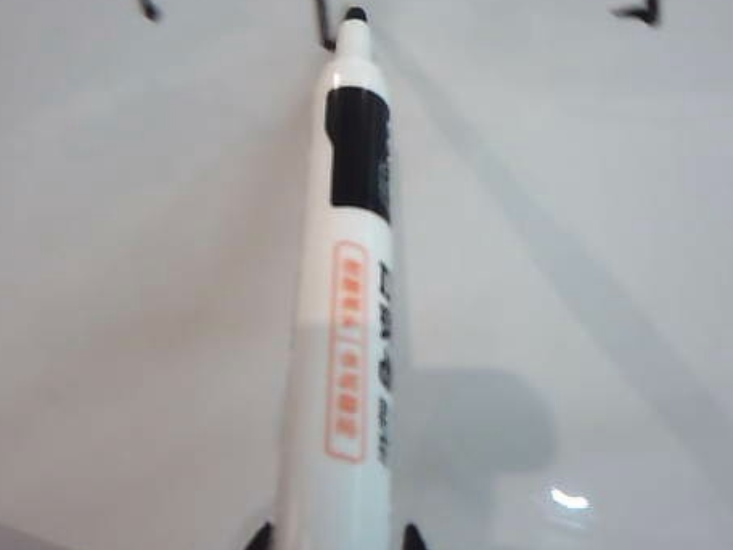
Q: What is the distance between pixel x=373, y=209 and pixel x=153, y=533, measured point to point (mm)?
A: 269
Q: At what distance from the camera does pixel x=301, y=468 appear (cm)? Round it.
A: 10
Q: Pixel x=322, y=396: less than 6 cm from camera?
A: No
